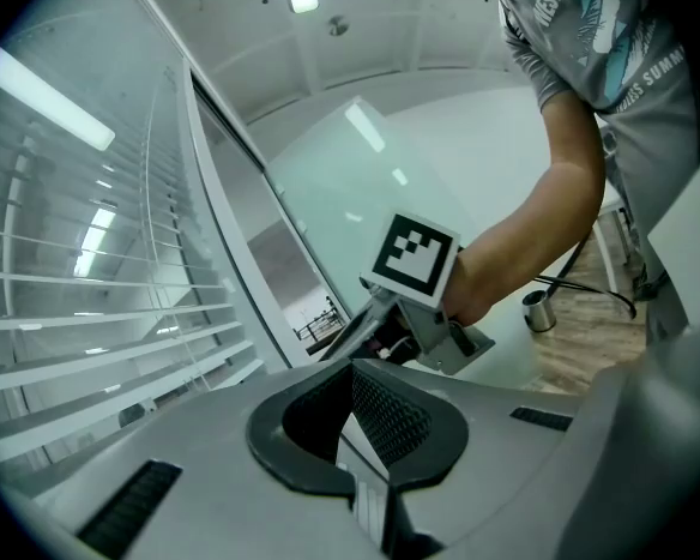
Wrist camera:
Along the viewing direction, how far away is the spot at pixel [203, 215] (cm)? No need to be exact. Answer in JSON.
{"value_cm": 21}
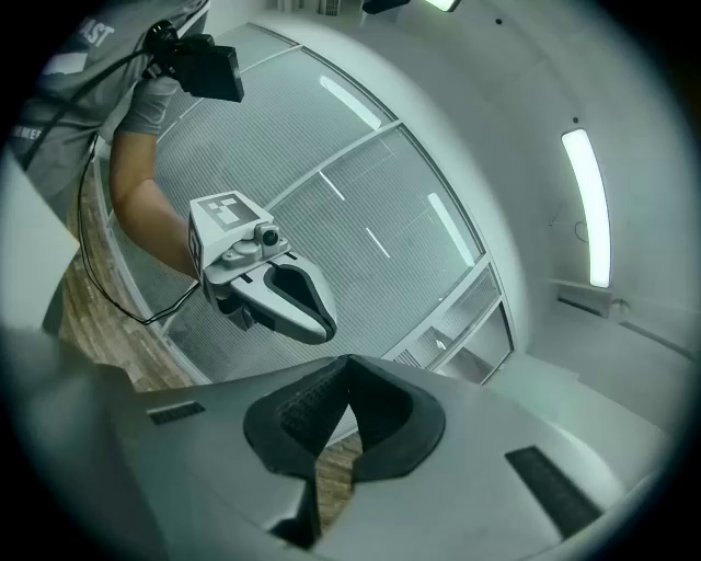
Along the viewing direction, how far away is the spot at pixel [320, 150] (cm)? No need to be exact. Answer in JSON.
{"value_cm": 102}
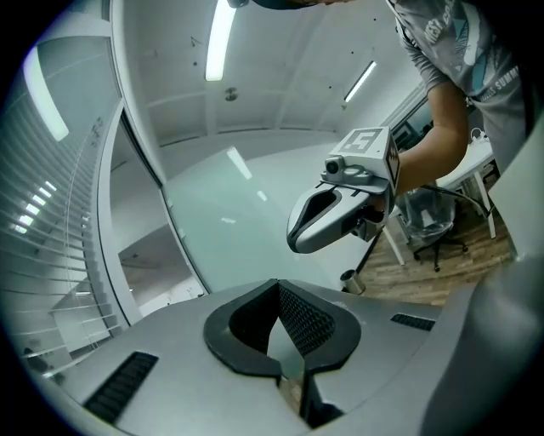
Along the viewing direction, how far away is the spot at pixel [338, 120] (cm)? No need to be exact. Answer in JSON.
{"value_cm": 364}
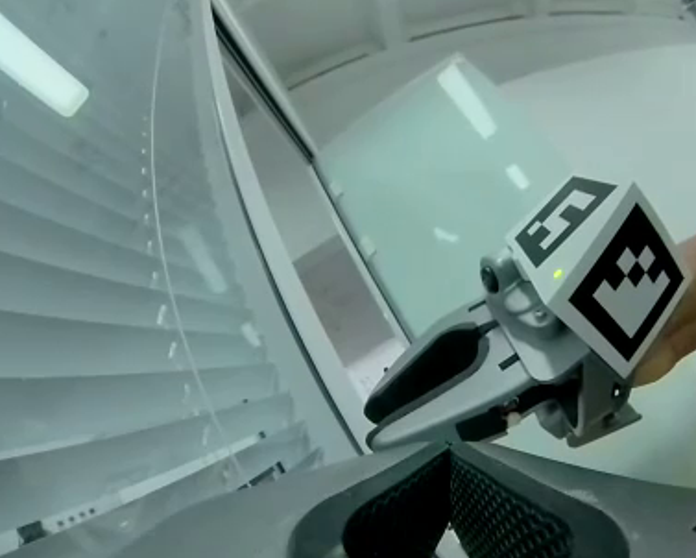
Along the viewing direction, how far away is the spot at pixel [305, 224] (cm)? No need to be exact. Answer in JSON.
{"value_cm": 164}
